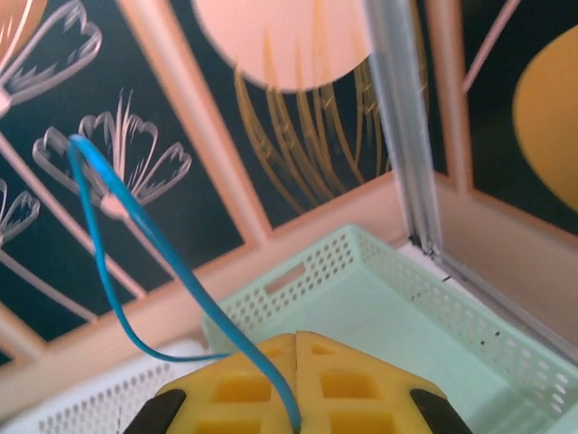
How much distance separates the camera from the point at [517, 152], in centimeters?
36.2 centimeters
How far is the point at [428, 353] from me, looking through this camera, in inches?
16.1 inches
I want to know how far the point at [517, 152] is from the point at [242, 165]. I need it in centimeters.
31.3 centimeters
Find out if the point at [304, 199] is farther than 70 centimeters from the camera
no
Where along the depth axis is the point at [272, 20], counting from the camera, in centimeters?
40.4 centimeters
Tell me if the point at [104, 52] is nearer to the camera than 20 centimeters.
no
